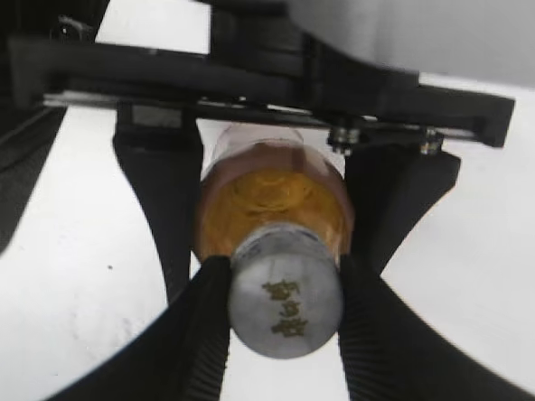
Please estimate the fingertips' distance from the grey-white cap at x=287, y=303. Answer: 14mm
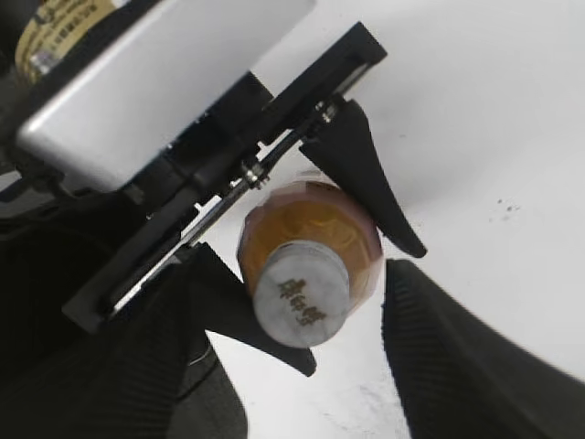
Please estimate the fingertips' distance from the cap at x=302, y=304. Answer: 19mm
